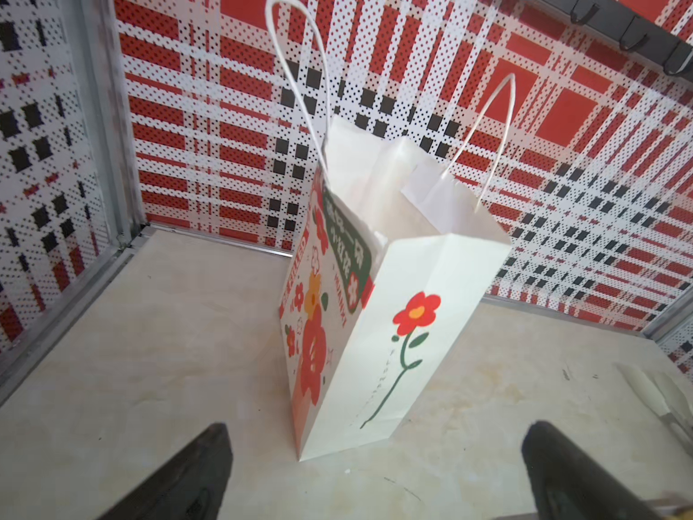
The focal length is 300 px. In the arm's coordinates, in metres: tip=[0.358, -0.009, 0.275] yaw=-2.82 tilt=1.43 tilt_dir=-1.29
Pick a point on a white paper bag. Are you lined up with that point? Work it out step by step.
White paper bag: pixel (412, 337)
Going straight down, the gripper lands: below the picture
Gap right in the picture: about 0.054 m
Gap up in the picture: about 0.121 m
Picture right, in the arm's axes = (cos(yaw), sin(yaw)) = (cos(-2.82), sin(-2.82)) = (-0.949, -0.316)
Picture up, in the arm's axes = (-sin(yaw), cos(yaw)) = (0.316, -0.949)
Move = gap right * picture right + gap up * picture up = 0.054 * (-0.949, -0.316) + 0.121 * (0.316, -0.949) = (-0.013, -0.132) m
Target = tip + move = (0.358, -0.009) + (-0.013, -0.132) = (0.345, -0.141) m
Distance to move = sqrt((-0.013)^2 + (-0.132)^2) = 0.133 m
Lined up (within 0.02 m)? 0.133 >= 0.02, so no
